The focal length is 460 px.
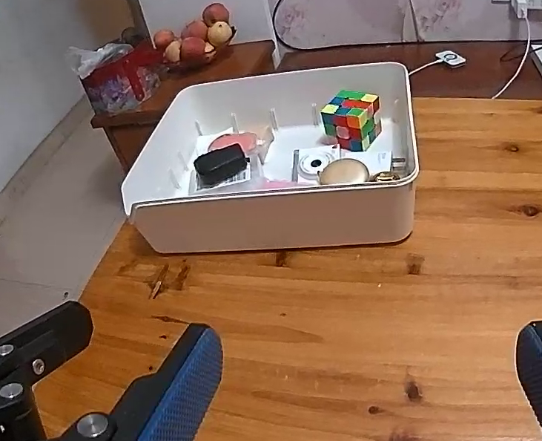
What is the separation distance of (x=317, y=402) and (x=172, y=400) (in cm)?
29.0

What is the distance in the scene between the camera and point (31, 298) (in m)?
1.537

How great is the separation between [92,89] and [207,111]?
0.742 meters

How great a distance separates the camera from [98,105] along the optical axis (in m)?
1.247

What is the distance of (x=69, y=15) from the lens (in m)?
2.313

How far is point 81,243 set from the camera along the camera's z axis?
5.523ft

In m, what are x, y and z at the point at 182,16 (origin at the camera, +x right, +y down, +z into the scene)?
(-0.324, -0.672, 1.421)

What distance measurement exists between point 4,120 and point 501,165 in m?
2.284

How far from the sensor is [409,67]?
50.36 inches

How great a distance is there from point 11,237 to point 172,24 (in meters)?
1.189

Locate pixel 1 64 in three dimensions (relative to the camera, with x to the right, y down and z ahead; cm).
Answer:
(-140.7, -74.4, 193.4)

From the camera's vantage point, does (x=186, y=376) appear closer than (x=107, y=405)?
Yes

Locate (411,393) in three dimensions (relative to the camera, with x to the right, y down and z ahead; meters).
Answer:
(0.106, 0.138, 0.332)

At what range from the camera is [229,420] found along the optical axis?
1.170 feet

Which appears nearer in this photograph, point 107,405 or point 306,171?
point 107,405

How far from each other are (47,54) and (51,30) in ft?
0.467

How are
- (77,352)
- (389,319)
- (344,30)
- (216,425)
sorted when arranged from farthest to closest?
(344,30) → (389,319) → (216,425) → (77,352)

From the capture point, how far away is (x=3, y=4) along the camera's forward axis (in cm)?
185.2

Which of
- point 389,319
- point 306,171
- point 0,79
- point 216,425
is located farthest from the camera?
point 0,79

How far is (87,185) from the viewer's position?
1.963 metres

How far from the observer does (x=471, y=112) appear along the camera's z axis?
1.891 feet

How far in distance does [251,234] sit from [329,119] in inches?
7.38

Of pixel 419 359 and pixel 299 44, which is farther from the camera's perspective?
pixel 299 44
